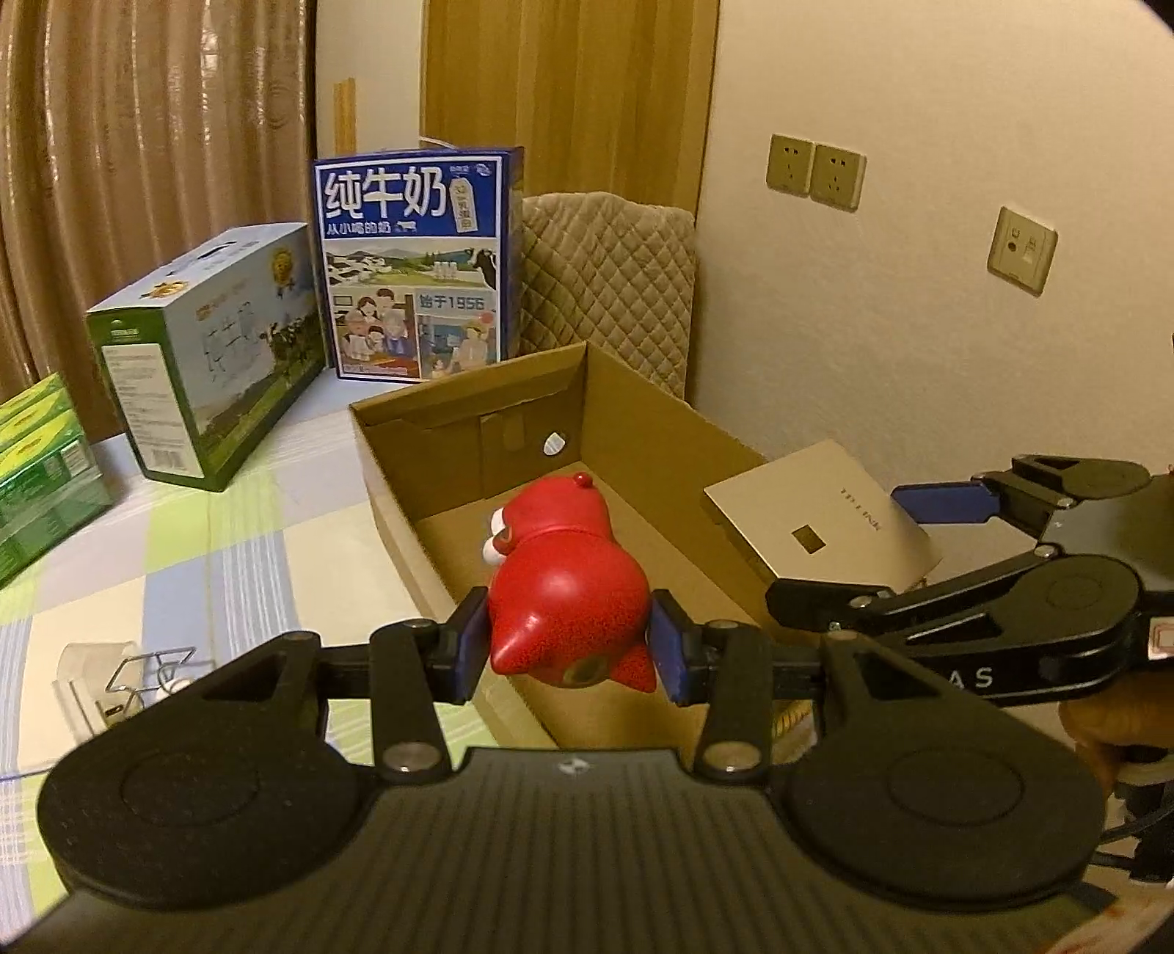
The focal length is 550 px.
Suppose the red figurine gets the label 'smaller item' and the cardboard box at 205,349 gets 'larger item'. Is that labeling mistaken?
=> no
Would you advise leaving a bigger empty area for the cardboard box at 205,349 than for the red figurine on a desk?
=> yes
